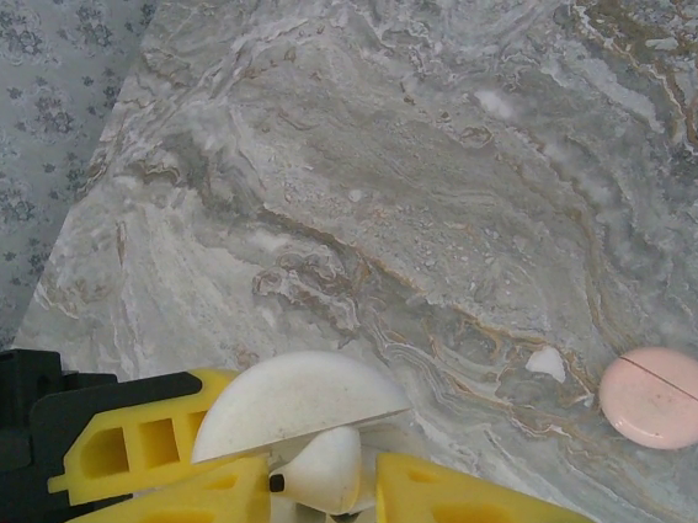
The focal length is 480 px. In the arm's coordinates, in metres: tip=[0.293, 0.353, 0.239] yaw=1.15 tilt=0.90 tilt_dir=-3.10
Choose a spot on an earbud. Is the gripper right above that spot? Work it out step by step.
Earbud: pixel (320, 471)
Going straight down, the gripper lands at: (322, 477)
Error right in the picture ≈ 0.003 m
Error up in the picture ≈ 0.001 m
Picture right, in the arm's axes = (cos(yaw), sin(yaw)) = (cos(1.15), sin(1.15)) = (0.408, 0.913)
Picture up, in the arm's axes = (-sin(yaw), cos(yaw)) = (-0.913, 0.408)
Move = error right × picture right + error up × picture up = 0.003 × (0.408, 0.913) + 0.001 × (-0.913, 0.408) = (0.000, 0.003) m
New position = tip + move = (0.293, 0.353) + (0.000, 0.003) = (0.293, 0.356) m
Distance to move = √(0.000² + 0.003²) = 0.003 m
Lined up (within 0.02 m)? 0.003 < 0.02, so yes
